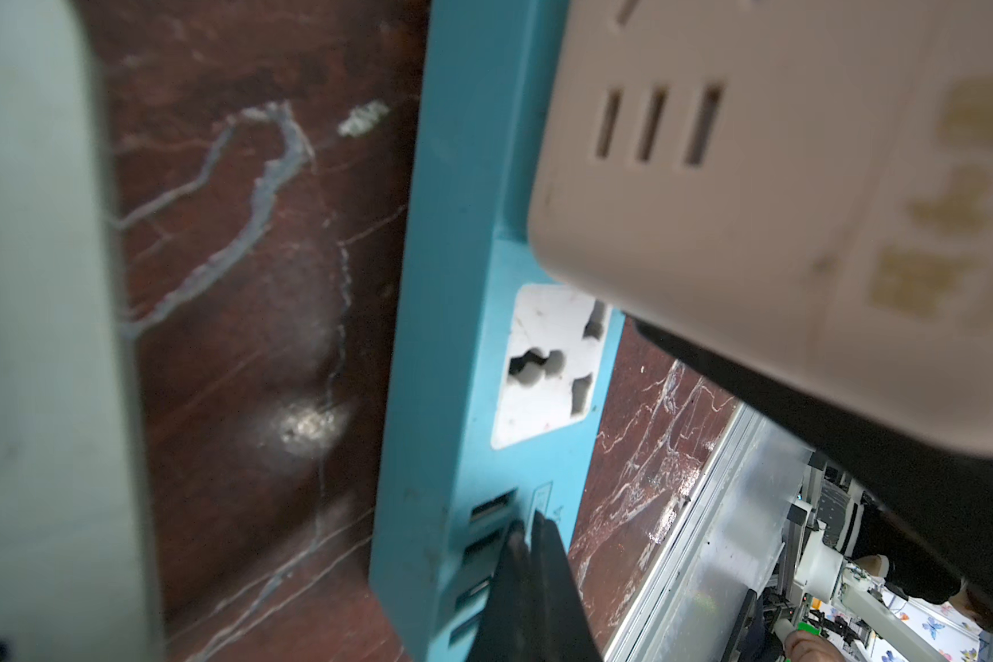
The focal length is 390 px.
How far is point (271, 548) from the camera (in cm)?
8.7
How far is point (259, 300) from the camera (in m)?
0.07
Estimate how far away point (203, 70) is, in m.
0.06
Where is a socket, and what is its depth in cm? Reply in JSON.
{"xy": [457, 273], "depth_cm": 7.3}
